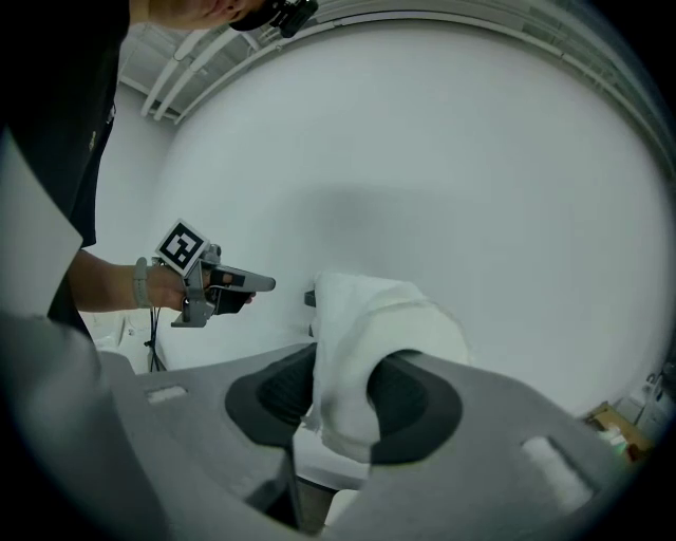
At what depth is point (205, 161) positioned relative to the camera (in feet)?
2.020

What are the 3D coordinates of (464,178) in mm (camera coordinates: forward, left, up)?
(300, -304, 213)

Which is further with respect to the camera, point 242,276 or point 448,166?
point 448,166

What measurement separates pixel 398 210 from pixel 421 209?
0.177ft

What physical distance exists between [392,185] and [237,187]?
1.788ft

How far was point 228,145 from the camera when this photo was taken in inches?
22.01

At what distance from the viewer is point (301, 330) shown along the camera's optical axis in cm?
41.1

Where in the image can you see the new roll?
[371,338]

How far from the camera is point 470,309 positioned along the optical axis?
0.295 meters

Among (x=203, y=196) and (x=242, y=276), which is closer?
(x=242, y=276)

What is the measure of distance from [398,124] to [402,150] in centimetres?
10.1

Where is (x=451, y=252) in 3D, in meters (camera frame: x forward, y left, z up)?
(0.311, -0.250, 0.031)

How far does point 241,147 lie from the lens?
52.3 centimetres

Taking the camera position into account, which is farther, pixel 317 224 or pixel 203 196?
pixel 203 196

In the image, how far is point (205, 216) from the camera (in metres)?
0.568

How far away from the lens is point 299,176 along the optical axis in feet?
1.392

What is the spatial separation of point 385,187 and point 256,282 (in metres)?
0.349

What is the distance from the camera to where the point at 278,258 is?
0.436 metres
